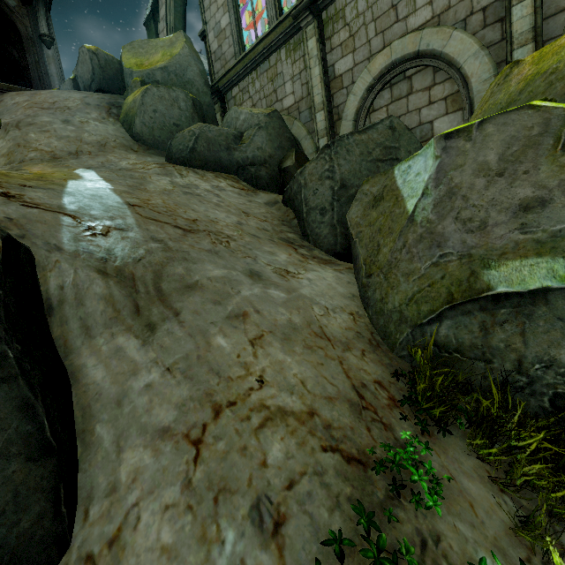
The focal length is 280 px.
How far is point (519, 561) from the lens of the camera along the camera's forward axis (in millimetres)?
1715

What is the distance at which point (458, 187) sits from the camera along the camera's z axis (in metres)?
2.97

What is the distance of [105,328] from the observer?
2.51 m

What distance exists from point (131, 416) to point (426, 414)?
2.36 m

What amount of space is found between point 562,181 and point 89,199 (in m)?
5.36

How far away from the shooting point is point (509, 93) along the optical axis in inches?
159

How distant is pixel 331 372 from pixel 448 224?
1.97m

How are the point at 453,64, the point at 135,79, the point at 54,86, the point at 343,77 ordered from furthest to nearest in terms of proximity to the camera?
the point at 54,86
the point at 135,79
the point at 343,77
the point at 453,64

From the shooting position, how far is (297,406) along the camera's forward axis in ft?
7.40

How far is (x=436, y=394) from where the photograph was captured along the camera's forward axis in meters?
2.43

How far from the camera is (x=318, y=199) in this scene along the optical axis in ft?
18.5

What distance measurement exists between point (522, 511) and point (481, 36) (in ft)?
28.1

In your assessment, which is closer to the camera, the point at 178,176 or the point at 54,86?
the point at 178,176

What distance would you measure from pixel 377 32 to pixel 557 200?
7.92 m

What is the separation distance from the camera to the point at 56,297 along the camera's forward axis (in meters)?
2.50

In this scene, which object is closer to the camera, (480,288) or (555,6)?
(480,288)

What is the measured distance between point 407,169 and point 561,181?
5.14 feet

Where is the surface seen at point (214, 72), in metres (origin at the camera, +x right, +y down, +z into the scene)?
(-3.12, -9.57, 12.89)

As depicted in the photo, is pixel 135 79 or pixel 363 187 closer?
pixel 363 187

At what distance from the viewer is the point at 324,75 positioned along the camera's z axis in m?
8.66

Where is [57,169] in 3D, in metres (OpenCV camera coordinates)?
(-4.74, -2.38, 5.96)

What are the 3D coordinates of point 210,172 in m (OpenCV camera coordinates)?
(-1.95, -2.98, 7.67)

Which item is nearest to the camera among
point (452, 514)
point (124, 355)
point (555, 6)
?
point (452, 514)
